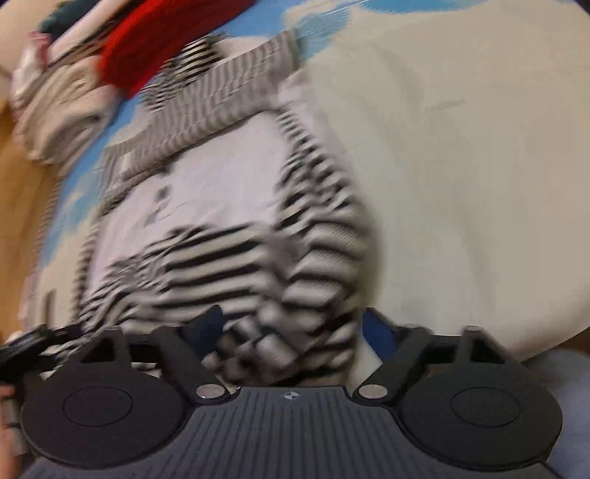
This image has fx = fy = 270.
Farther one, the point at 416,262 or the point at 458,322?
the point at 416,262

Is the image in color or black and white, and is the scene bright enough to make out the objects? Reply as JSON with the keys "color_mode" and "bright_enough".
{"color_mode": "color", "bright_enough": true}

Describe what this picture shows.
A black gripper is in front of a black-and-white striped garment spread on a pale cloth-covered surface, with a pile of other fabrics, including a red one, at the upper left.

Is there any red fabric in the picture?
Yes, there is.

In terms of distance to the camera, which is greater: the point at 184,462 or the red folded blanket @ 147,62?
the red folded blanket @ 147,62

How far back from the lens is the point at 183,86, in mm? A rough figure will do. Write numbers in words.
four hundred thirty-six millimetres

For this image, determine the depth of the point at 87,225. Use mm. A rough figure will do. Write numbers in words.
four hundred seventy-nine millimetres

